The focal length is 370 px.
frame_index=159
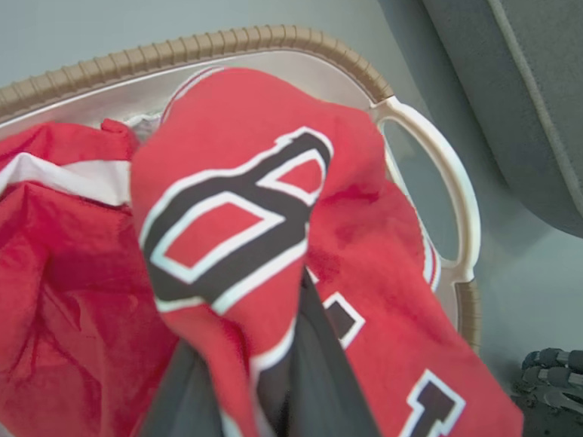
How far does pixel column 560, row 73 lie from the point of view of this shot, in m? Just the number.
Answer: 0.329
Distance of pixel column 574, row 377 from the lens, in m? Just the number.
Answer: 0.354
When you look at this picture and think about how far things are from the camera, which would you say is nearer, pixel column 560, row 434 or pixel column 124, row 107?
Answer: pixel column 124, row 107
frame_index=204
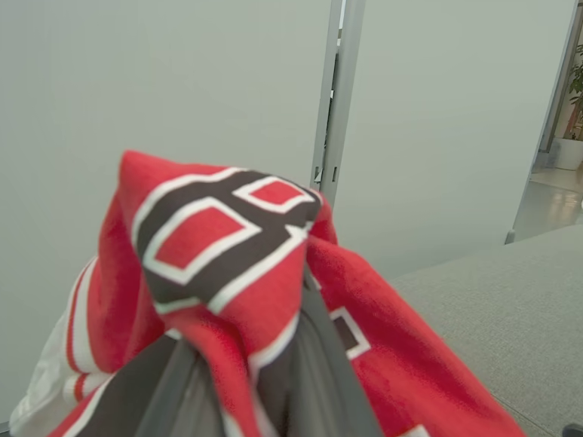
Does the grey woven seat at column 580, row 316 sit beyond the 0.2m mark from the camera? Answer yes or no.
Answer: yes
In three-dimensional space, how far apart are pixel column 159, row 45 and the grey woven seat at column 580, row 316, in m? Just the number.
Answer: 0.800
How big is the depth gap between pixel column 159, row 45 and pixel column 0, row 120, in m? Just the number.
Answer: 0.097
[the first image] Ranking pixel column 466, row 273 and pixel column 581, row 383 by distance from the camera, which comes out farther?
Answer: pixel column 581, row 383
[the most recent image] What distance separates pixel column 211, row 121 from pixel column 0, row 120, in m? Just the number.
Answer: 0.330
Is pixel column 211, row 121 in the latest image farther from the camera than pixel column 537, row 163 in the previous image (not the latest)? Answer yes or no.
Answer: yes
